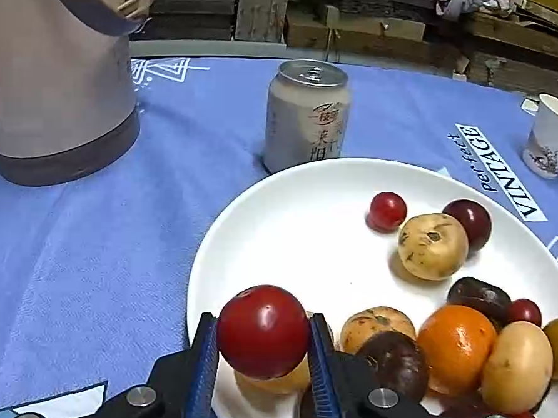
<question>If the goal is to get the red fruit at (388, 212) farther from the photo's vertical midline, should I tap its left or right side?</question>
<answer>Left.</answer>
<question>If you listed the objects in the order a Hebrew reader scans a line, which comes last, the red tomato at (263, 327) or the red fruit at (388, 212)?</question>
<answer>The red tomato.</answer>
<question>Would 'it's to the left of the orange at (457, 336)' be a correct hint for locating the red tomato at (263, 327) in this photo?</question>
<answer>Yes.</answer>
